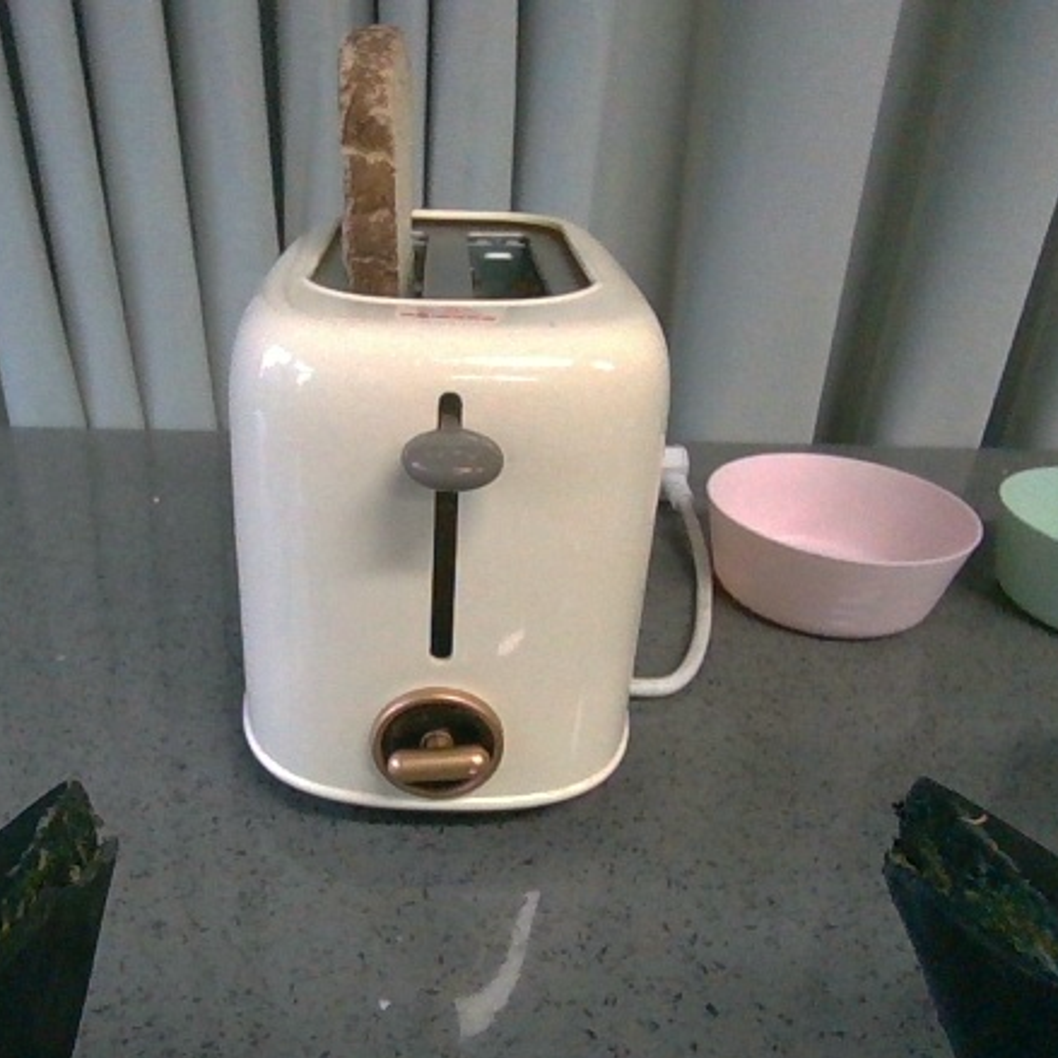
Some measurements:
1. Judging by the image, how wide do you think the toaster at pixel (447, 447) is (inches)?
Just about 4.6 inches.
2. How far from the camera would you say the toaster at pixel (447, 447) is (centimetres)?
That's 22.5 centimetres.
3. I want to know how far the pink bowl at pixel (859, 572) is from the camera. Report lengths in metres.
It's about 0.385 metres away.
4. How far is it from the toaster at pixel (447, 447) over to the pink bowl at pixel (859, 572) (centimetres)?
Best guess: 23.8 centimetres.
